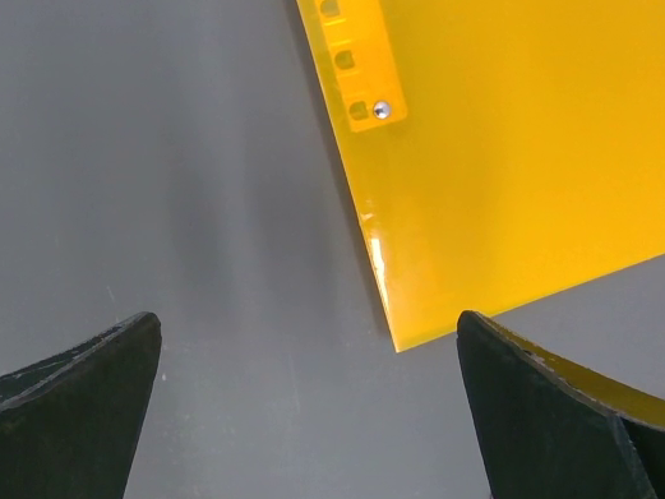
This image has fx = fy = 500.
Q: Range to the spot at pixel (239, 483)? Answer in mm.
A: 248 millimeters
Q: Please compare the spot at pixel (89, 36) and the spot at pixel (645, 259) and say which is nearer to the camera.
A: the spot at pixel (89, 36)
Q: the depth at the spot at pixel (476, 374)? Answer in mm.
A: 133 millimeters
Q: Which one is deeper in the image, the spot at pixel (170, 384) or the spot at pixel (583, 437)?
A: the spot at pixel (170, 384)
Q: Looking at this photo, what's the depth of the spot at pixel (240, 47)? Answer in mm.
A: 237 millimeters
